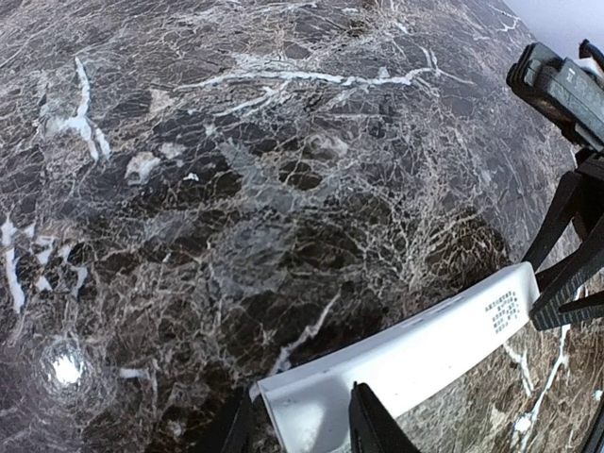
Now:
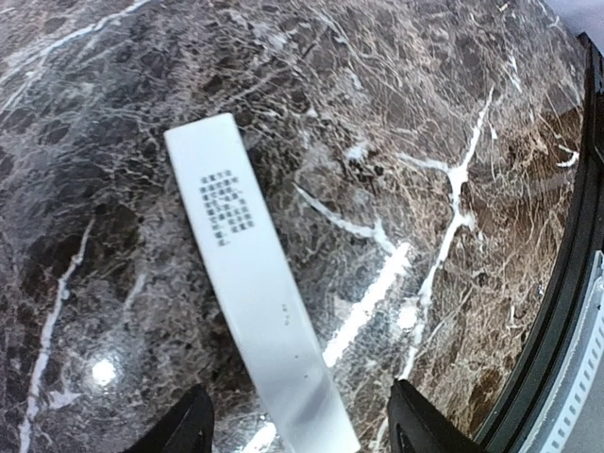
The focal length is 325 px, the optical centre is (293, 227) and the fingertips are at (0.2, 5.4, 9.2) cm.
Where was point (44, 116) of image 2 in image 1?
[289, 150]
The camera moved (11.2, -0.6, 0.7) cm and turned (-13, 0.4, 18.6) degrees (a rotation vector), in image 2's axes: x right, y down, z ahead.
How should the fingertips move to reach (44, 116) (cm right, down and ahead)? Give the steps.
In image 1: (289, 150)
Lens distortion: too large to triangulate
Estimated depth ≈ 12.9 cm
Right of the camera ≈ -13.2 cm
Down from the camera ≈ -5.9 cm
From the fingertips = (right, down, depth) − fingertips = (-13.2, -5.9, 12.9) − (0.2, 5.4, 9.2) = (-13.4, -11.3, 3.7) cm
Between the fingers? no
